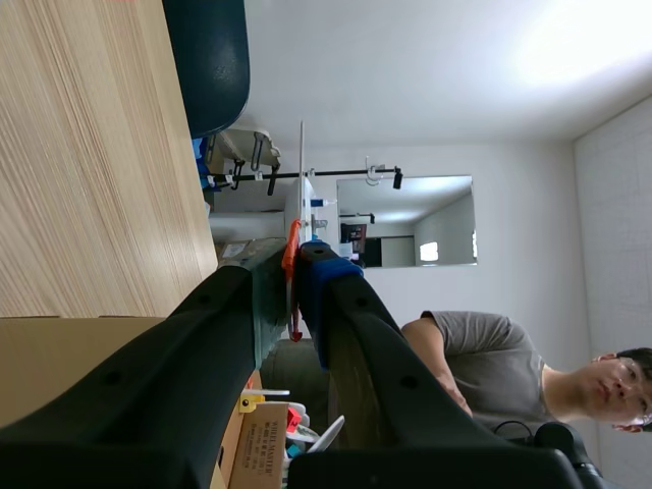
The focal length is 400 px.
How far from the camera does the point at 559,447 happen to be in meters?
0.873

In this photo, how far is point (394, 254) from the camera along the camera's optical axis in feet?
9.498

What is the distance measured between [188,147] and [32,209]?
280 mm

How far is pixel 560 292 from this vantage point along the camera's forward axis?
2.555 meters

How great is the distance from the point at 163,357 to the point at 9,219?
0.736 feet

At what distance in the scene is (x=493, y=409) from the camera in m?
0.948

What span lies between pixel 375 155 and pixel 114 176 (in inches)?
95.94

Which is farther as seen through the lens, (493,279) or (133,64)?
(493,279)

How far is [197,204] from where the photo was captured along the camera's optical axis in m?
0.528

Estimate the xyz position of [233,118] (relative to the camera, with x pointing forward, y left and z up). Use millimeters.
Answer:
(543, 134, 170)

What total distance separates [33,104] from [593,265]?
9.406 feet

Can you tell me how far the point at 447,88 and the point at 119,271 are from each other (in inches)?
73.98

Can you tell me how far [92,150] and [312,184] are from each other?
2.370 meters

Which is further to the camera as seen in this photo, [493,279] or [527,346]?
[493,279]

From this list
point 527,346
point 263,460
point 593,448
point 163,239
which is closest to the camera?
point 163,239

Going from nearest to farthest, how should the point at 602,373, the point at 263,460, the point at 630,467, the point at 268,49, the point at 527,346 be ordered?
the point at 263,460 < the point at 602,373 < the point at 527,346 < the point at 268,49 < the point at 630,467

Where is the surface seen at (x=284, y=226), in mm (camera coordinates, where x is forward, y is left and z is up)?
(2437, 288, 96)

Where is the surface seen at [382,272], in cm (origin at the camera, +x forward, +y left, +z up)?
(264.7, -33.5, -20.0)

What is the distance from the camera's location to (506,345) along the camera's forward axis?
3.205 feet

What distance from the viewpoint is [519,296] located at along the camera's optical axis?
2578mm

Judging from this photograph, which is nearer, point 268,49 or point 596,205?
point 268,49

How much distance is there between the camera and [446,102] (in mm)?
2035

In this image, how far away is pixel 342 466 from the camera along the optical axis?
0.042 meters
